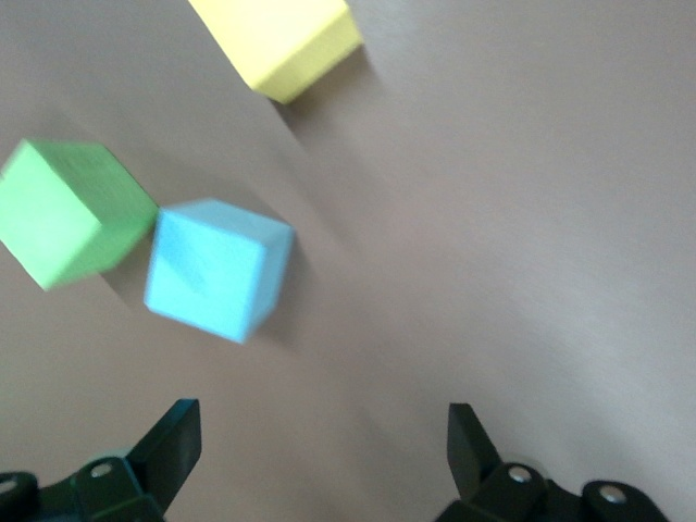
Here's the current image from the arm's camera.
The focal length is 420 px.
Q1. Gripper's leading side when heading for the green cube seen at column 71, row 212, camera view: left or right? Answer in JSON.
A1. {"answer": "left"}

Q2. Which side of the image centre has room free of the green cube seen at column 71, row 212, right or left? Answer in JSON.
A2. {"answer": "right"}

